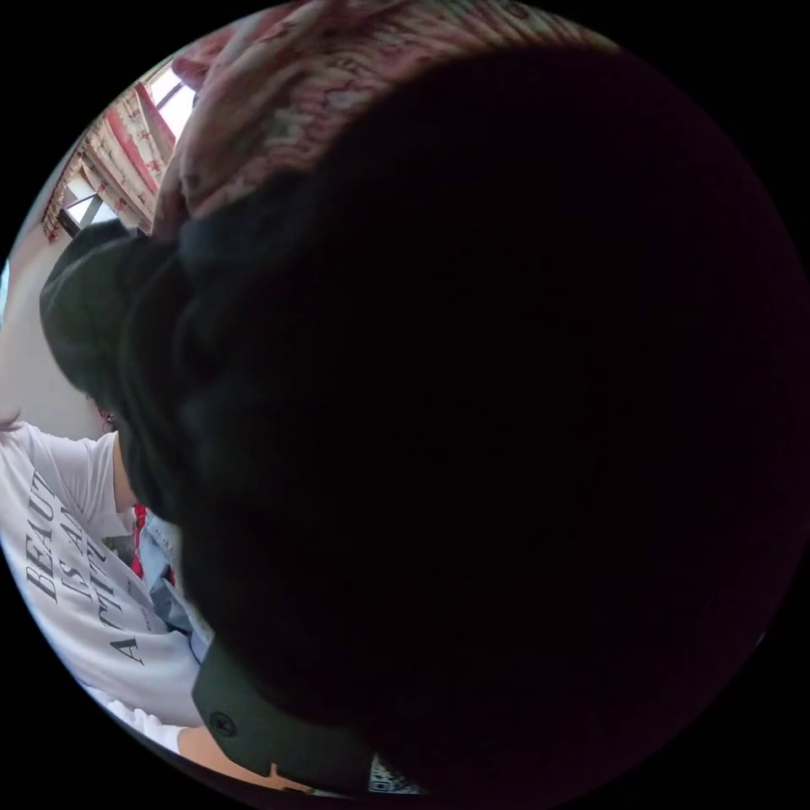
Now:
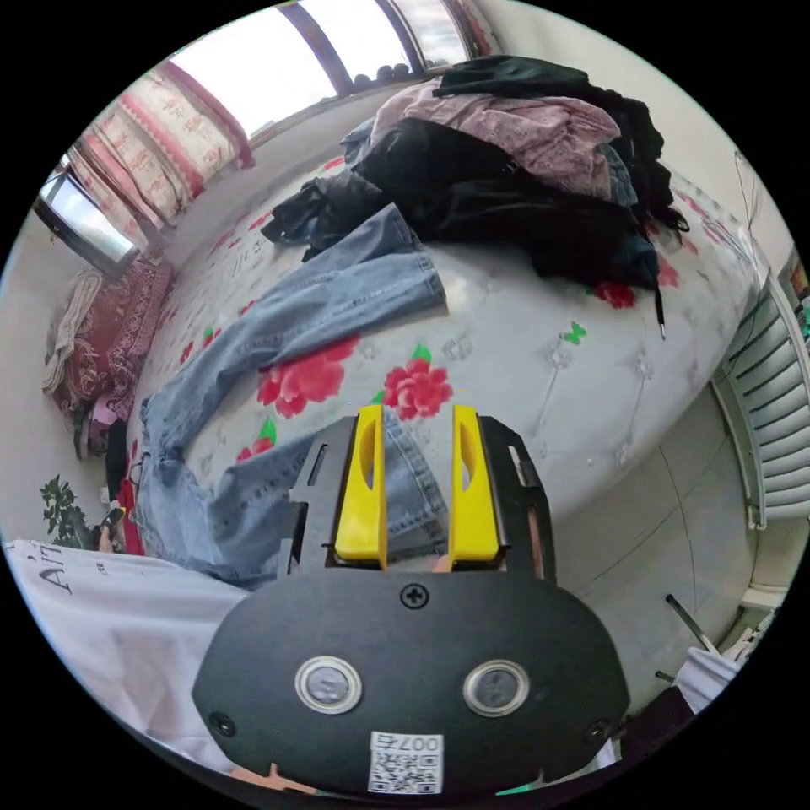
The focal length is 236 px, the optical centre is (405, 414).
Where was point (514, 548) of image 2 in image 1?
on the gripper
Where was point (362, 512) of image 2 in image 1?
moved
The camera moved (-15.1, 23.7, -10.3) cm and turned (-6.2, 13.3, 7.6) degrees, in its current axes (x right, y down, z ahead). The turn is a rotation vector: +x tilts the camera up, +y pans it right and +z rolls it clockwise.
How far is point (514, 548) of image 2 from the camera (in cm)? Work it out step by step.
Same point in image 1: it moves with the camera, so can't triangulate
Depth ≈ 5.8 cm
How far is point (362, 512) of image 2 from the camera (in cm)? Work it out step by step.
Same point in image 1: it moved, so can't triangulate
Depth ≈ 7.0 cm
